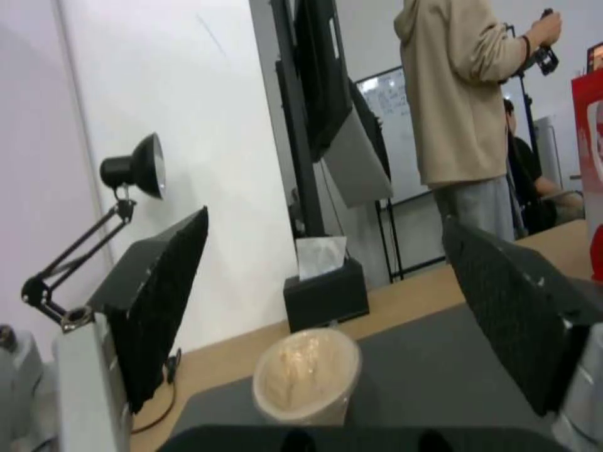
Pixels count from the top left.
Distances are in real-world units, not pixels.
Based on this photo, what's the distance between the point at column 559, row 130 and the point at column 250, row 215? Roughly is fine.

The point at column 559, row 130 and the point at column 250, row 215 sit about 358 cm from each other.

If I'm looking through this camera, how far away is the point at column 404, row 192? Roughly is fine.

In this image, the depth of the point at column 404, row 192 is roughly 295 cm.

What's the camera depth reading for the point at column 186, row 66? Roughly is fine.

Seen from the camera, the point at column 186, row 66 lies at a depth of 91 cm.

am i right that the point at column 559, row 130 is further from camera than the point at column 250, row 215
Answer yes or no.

Yes

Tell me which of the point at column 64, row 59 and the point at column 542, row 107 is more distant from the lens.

Checking the point at column 64, row 59 against the point at column 542, row 107, the farther from the camera turns out to be the point at column 542, row 107.

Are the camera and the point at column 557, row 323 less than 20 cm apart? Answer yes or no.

Yes

